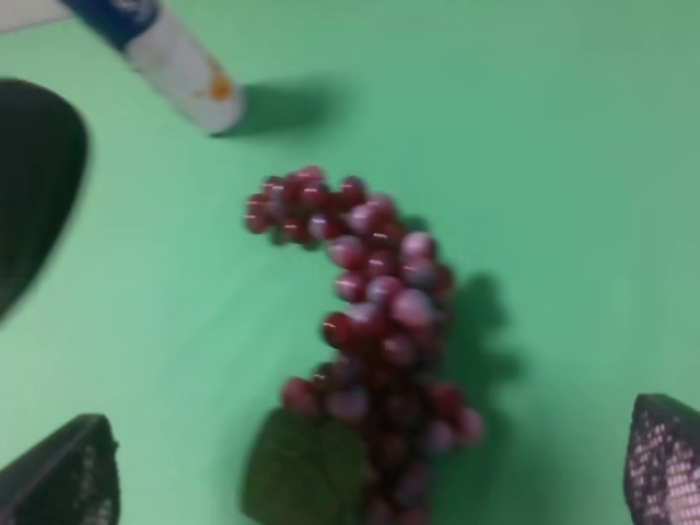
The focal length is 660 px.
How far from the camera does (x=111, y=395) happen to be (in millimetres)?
447

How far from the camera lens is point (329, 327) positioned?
318mm

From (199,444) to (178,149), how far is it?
0.790 feet

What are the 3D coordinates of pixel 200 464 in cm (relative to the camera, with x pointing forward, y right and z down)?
(39.4, -8.8, 11.8)

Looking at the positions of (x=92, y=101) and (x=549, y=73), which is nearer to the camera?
(x=549, y=73)

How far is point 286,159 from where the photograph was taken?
47.1 cm

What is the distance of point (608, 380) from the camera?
31.5cm

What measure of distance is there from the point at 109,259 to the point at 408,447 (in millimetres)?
297

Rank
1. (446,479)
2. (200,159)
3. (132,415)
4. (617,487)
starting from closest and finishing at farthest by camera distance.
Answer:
(617,487), (446,479), (132,415), (200,159)

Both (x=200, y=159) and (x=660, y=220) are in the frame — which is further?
(x=200, y=159)

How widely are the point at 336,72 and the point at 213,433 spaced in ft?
0.878

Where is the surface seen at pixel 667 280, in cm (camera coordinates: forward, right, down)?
(32.2, 15.5, 0.7)

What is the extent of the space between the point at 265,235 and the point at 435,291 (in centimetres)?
15.5

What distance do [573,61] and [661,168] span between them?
9.3cm

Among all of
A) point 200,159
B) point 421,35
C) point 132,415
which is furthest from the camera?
point 200,159

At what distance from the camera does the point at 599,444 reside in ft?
1.000

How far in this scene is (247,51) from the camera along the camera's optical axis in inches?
21.26

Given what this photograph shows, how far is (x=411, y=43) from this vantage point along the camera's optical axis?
18.31 inches

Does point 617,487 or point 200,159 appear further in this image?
point 200,159

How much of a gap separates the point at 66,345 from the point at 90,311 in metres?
0.029

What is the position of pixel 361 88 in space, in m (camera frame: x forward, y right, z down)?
(0.468, 0.009, -0.126)

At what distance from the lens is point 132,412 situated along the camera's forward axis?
1.419ft

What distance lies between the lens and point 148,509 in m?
0.397
